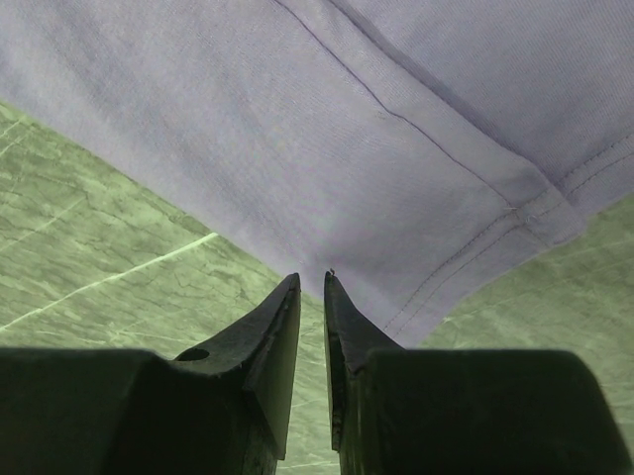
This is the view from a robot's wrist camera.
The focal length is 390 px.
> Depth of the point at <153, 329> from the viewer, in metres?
0.229
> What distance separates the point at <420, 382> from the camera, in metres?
0.032
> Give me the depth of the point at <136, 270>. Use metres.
0.199
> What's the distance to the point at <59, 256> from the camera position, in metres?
0.199
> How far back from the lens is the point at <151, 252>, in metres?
0.189
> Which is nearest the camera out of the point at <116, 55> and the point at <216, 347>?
point at <216, 347>
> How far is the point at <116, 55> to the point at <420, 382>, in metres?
0.147
